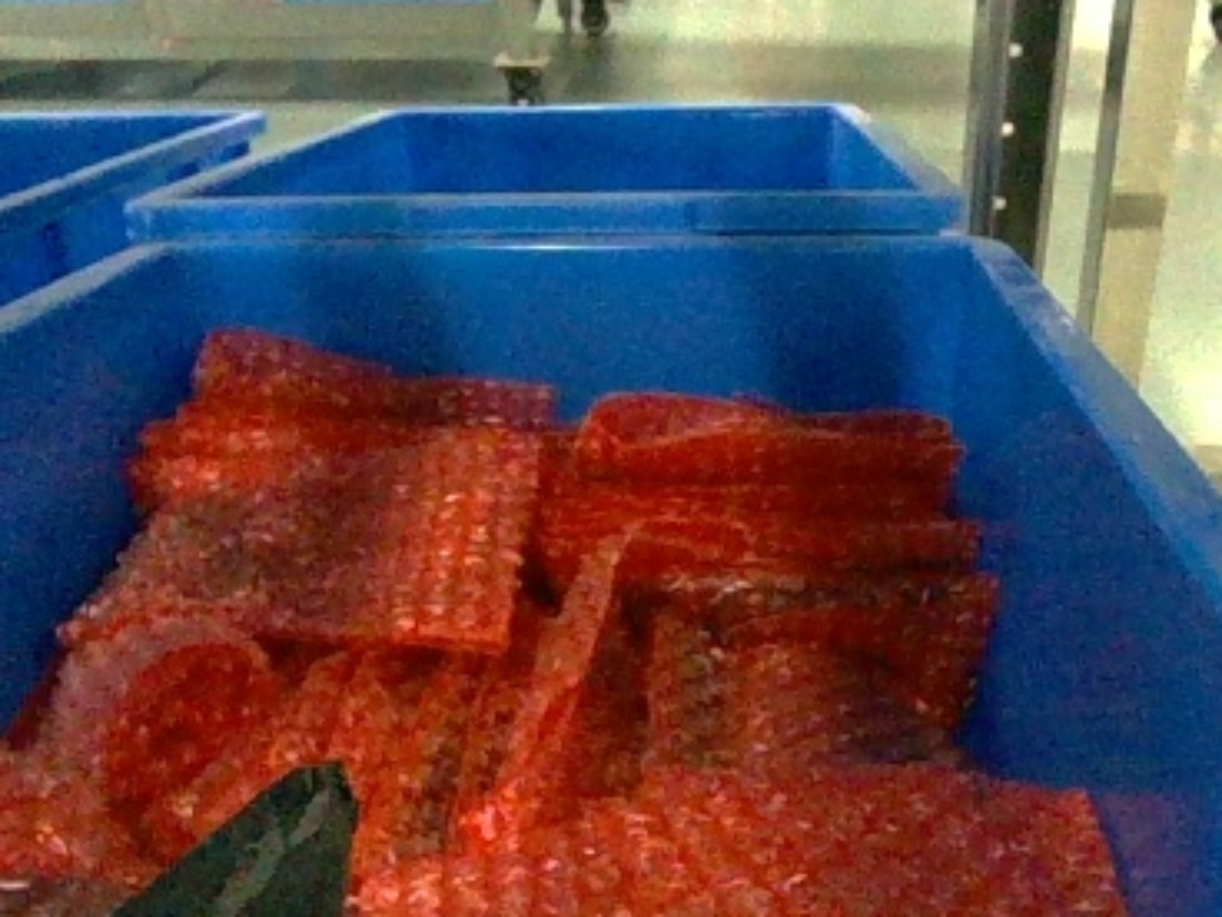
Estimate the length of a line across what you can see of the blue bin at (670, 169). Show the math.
True size ≈ 34.9 cm
Edges: (203, 175), (930, 167)
Size in the image = √((930 - 203)² + (175 - 167)²) = 727 px
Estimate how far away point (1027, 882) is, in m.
0.274
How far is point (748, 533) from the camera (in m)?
0.442
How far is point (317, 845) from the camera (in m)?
0.092
